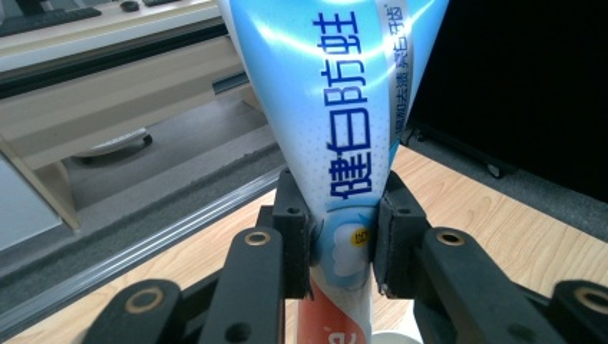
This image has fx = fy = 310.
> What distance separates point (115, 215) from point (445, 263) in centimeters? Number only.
165.0
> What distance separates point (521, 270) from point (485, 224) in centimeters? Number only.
7.2
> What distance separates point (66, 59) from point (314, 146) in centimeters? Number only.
120.7
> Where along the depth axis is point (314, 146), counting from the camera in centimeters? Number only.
7.8
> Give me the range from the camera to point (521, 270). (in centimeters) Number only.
36.1
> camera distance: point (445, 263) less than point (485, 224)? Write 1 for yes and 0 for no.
1
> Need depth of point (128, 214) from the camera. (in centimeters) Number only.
143.3
